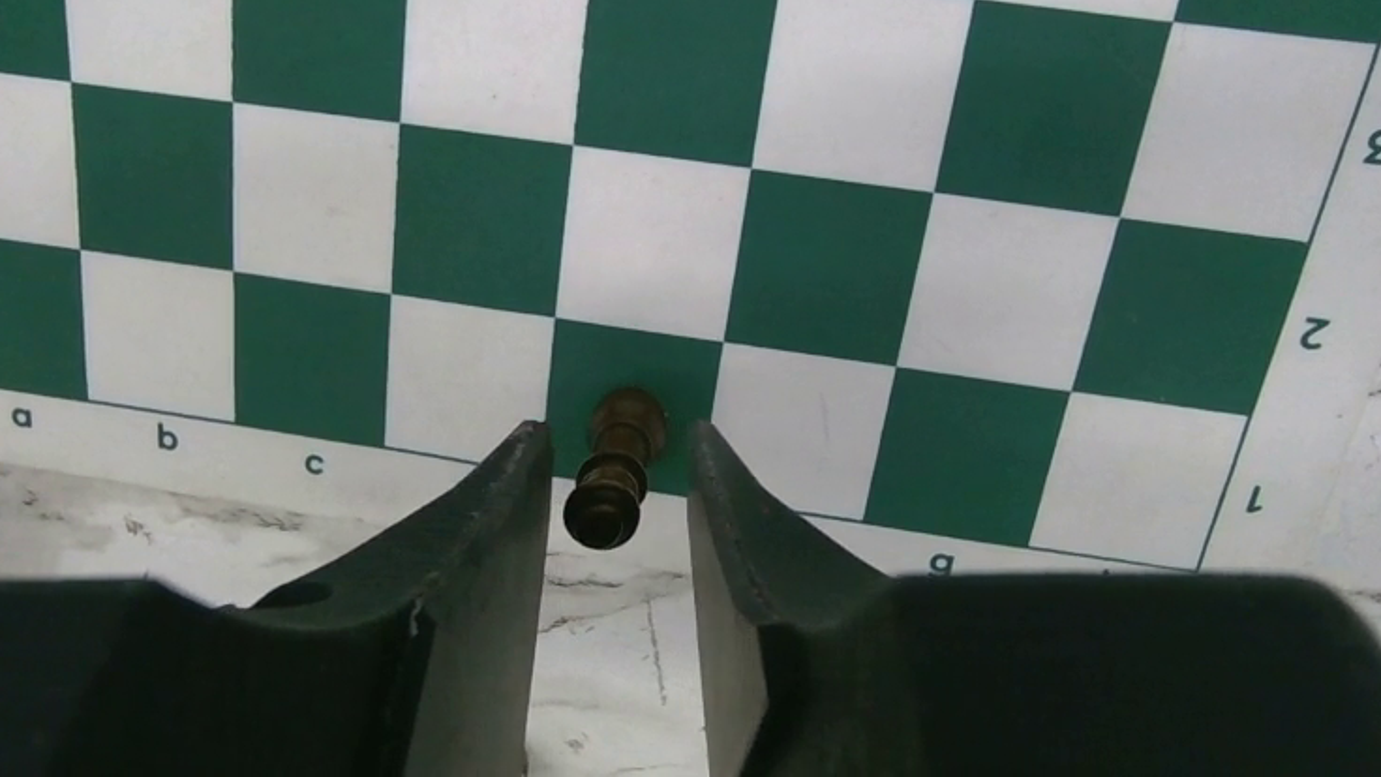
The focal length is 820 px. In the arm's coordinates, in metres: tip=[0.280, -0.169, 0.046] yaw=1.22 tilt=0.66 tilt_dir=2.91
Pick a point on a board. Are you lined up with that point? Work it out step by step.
Board: pixel (933, 167)
Spot straight below the gripper: (631, 400)
Gap right in the image ≈ 0.060 m
Gap up in the image ≈ 0.049 m
Image right, in the arm's axes = (cos(yaw), sin(yaw)) = (cos(1.22), sin(1.22)) = (0.344, 0.939)
Image up, in the arm's axes = (-sin(yaw), cos(yaw)) = (-0.939, 0.344)
Move = gap right · image right + gap up · image up = 0.060 · (0.344, 0.939) + 0.049 · (-0.939, 0.344) = (-0.025, 0.073) m
Target = tip + move = (0.280, -0.169) + (-0.025, 0.073) = (0.255, -0.096) m
Distance to move = √((-0.025)² + 0.073²) = 0.077 m
Lined up (within 0.02 m)? 0.077 ≥ 0.02, so no
